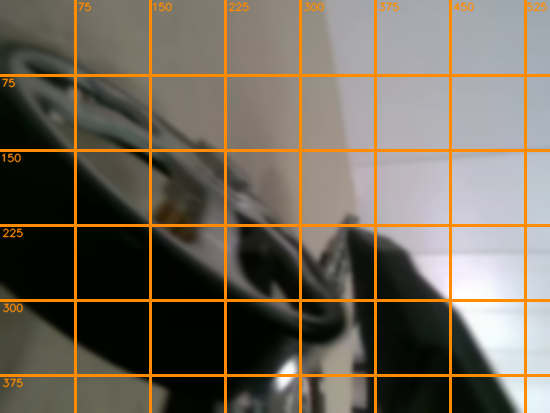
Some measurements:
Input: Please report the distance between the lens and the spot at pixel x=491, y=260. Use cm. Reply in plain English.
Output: Roughly 93.2 cm from the viewpoint.
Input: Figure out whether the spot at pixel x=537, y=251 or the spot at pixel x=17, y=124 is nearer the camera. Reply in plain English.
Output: Going with the spot at pixel x=17, y=124.
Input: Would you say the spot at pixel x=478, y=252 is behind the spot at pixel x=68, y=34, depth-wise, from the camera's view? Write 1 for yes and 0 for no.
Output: 1
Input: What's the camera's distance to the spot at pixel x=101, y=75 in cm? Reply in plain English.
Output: I'd estimate 10.0 cm.
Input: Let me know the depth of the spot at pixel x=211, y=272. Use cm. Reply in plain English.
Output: Roughly 6.3 cm.
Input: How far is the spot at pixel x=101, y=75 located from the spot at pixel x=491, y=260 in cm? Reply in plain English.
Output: My estimate is 108.1 cm.
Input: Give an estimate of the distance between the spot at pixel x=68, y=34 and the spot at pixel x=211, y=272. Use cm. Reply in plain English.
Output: Roughly 8.0 cm in a straight line.
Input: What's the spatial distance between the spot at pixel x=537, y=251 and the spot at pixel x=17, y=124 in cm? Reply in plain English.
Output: Around 113.6 cm, point to point.
